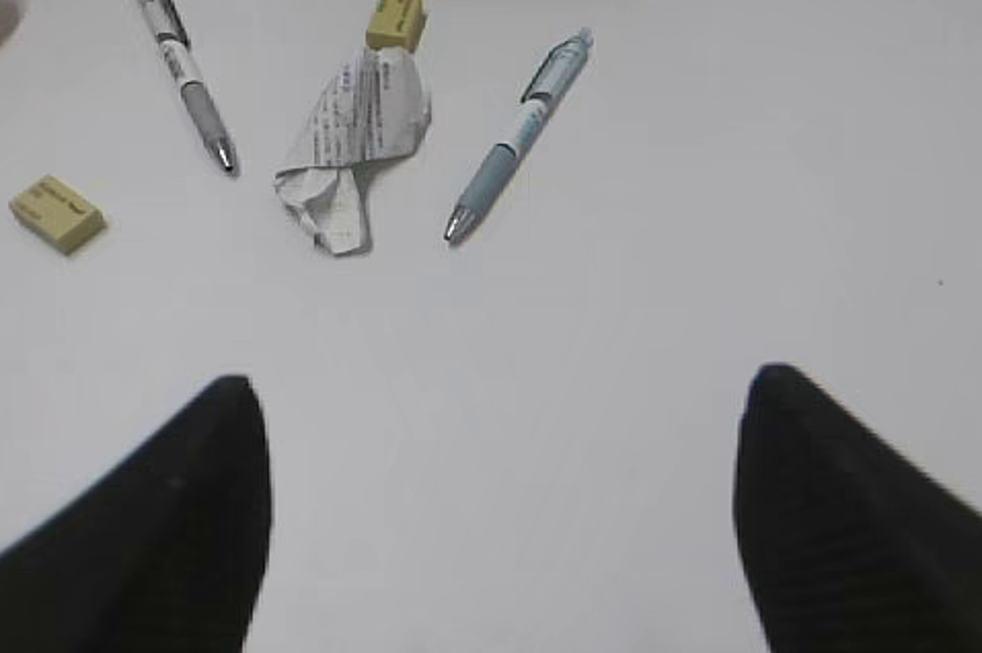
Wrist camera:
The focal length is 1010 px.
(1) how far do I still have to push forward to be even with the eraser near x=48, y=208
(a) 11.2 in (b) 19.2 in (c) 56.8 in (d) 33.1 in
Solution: a
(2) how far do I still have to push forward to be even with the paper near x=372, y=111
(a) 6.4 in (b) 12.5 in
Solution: b
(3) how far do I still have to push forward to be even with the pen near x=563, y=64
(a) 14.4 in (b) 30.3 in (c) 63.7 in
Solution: a
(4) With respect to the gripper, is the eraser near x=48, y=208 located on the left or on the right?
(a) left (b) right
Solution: a
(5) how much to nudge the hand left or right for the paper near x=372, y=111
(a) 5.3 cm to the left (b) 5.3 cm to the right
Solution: a
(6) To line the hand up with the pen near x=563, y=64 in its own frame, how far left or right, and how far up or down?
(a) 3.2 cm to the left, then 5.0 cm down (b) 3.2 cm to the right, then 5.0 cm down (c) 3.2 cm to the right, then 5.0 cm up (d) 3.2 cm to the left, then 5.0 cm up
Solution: b
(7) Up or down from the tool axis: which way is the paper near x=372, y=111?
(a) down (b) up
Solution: a
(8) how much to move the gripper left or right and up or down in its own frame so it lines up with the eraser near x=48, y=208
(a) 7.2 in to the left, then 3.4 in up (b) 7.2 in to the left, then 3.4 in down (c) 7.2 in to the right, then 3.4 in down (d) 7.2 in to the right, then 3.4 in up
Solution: b
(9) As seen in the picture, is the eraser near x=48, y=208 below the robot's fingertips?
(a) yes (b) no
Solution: b
